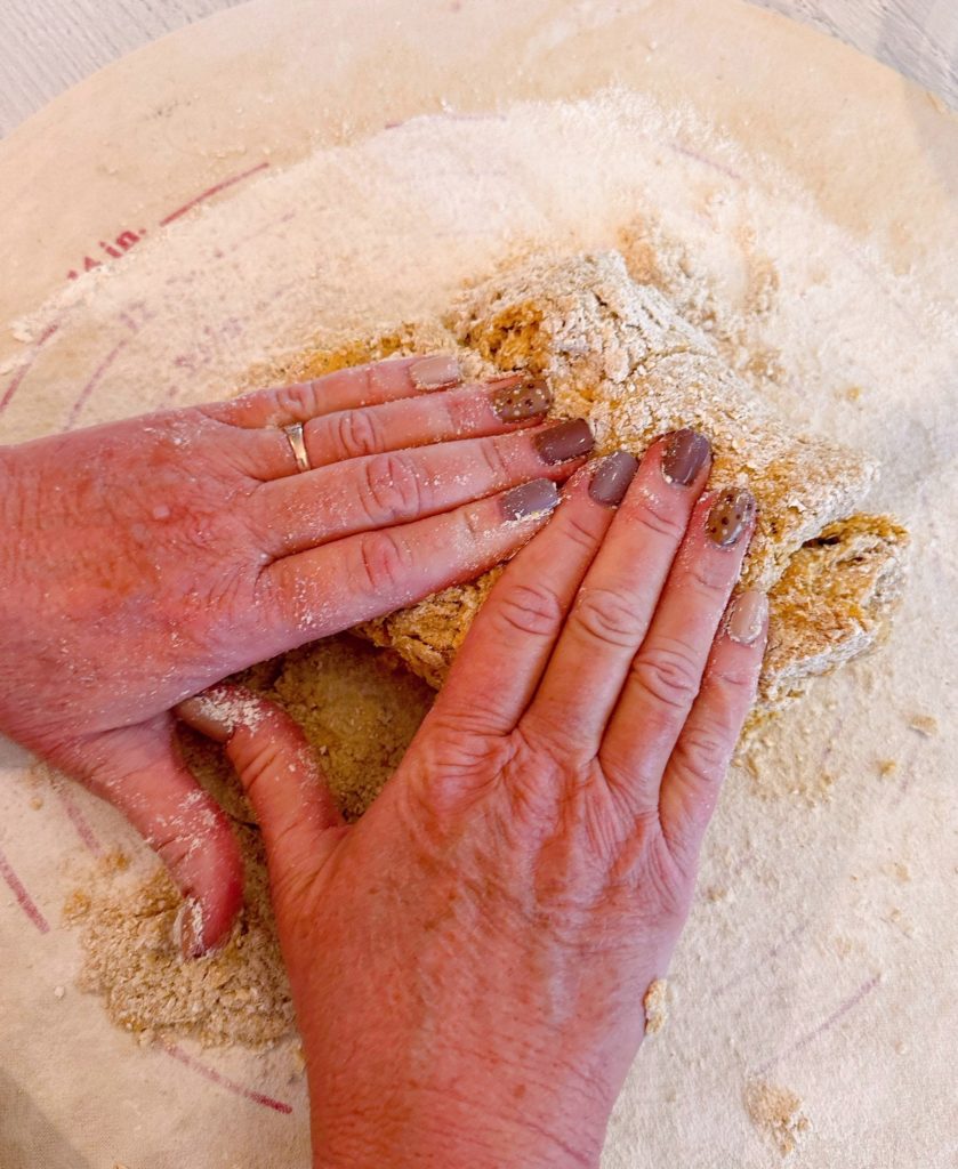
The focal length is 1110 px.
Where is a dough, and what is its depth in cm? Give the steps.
Pixel: (645, 401)
Edge pixels: (453, 307), (894, 606)
Size in the image = sqrt((894 - 453)**2 + (606 - 307)**2) = 533 px
Real size ~ 14.2 cm
Distance = focal length * real size / size in the image = 1110 * 14.2 / 533 = 29.6 cm
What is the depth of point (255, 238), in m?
0.357
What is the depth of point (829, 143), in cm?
36.3
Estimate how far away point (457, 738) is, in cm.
27.4
